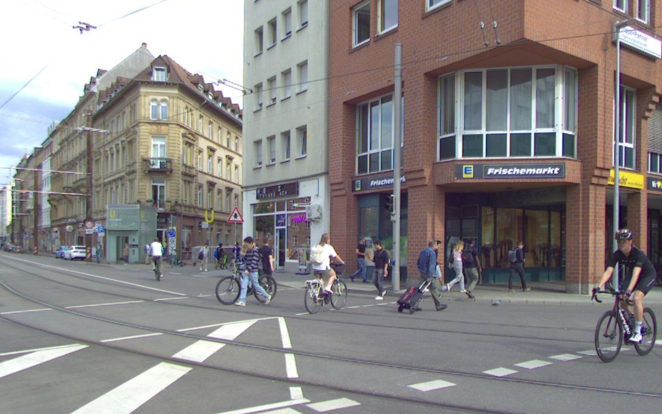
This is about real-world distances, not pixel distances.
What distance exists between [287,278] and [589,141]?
11967 millimetres

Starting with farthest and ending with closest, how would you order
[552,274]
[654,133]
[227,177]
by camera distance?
[227,177]
[552,274]
[654,133]

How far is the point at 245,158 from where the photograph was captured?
30.3 m

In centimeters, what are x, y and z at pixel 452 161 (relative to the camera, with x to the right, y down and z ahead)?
(413, -149, 1882)

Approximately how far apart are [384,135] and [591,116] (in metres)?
9.35

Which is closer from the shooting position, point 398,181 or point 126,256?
point 398,181

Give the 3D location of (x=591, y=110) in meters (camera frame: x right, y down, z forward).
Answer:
(8.61, -3.04, 18.68)

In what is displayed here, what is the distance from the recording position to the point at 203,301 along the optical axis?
45.9 feet

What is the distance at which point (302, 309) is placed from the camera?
12661mm

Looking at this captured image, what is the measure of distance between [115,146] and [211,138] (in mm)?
9634

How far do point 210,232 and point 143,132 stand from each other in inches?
530

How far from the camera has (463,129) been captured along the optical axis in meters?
18.9

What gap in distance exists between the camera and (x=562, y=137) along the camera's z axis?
60.6ft

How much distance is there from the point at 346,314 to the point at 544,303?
694 centimetres

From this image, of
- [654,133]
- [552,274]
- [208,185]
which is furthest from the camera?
[208,185]

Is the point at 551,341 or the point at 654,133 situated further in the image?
the point at 654,133

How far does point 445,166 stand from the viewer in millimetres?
19089

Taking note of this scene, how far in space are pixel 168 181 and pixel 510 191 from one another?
34.3 metres

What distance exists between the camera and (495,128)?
61.7ft

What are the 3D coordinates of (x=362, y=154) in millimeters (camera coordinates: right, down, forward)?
(1308, -2141, 23400)

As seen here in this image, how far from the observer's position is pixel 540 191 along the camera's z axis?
2016cm

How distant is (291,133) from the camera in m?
26.6

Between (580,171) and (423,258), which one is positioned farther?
(580,171)
